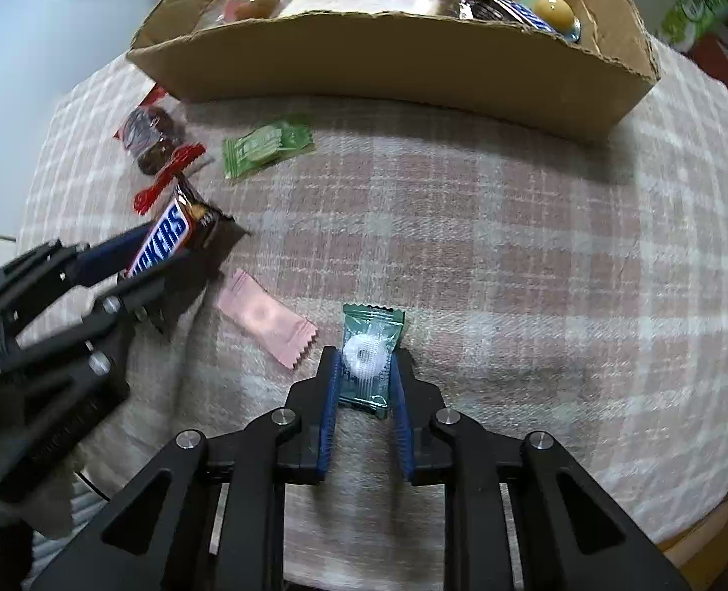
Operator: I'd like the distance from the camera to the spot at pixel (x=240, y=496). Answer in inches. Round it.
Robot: 2 in.
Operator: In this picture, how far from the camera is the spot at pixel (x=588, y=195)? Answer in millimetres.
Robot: 116 mm.
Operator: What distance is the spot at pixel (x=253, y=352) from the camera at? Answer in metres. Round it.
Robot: 0.14 m.
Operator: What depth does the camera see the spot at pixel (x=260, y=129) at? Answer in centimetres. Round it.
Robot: 14 cm.
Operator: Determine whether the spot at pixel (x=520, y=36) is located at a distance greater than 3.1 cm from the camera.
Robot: Yes.
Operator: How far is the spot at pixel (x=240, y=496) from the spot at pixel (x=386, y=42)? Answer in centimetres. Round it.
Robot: 14 cm.
